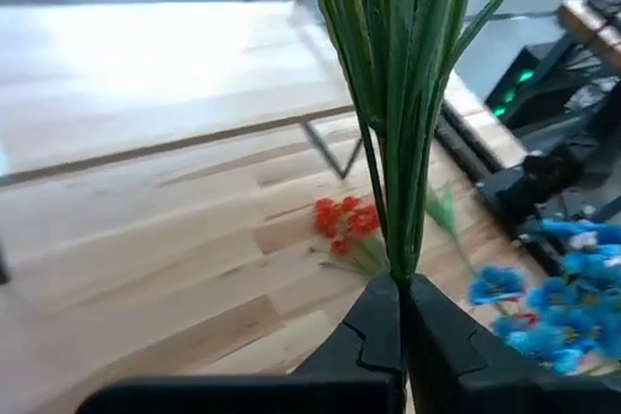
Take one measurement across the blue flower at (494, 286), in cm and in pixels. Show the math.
True span ≈ 2.1 cm
Endpoints: (490, 266), (498, 300)
Span in pixels = √((498 − 490)² + (300 − 266)²) = 35 px
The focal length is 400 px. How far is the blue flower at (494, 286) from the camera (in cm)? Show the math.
Depth = focal length × true span ÷ span in pixels = 400 × 2.1 ÷ 35 = 24.0 cm
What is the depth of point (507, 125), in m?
1.841
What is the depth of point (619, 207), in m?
1.483
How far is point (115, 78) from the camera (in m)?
0.361
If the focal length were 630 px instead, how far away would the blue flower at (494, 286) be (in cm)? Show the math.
Depth = focal length × true span ÷ span in pixels = 630 × 2.1 ÷ 35 = 37.8 cm
